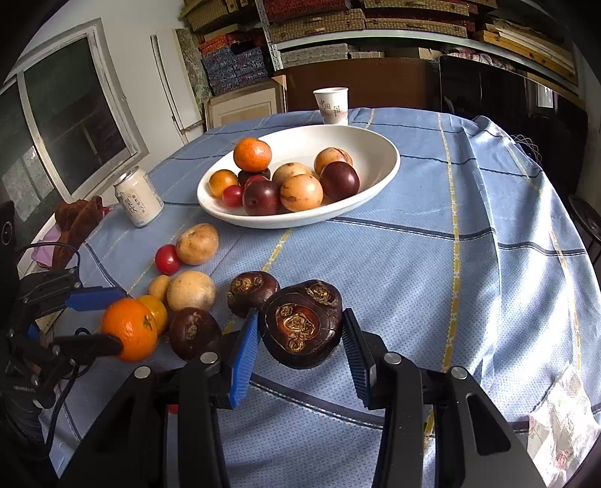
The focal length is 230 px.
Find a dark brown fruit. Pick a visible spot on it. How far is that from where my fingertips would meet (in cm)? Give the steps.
Where the fingertips would meet: at (304, 319), depth ≈ 12.9 cm
Dark brown fruit: at (301, 317), depth ≈ 10.8 cm
Forward = object depth - fingertip depth = 10.8 - 12.9 = -2.1 cm
Right of the fingertips ≈ -0.1 cm
Down from the fingertips ≈ -0.7 cm
Total distance = sqrt(forward^2 + right^2 + down^2) = sqrt((-2.1)^2 + (-0.1)^2 + (-0.7)^2) = 2.2 cm
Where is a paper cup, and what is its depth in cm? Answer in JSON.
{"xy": [332, 100], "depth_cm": 38.4}
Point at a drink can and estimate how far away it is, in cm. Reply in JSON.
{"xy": [136, 193], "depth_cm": 27.9}
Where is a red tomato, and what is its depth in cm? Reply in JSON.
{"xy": [168, 263], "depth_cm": 20.7}
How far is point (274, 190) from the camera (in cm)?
21.4
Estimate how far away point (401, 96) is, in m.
0.901
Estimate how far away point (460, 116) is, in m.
0.759
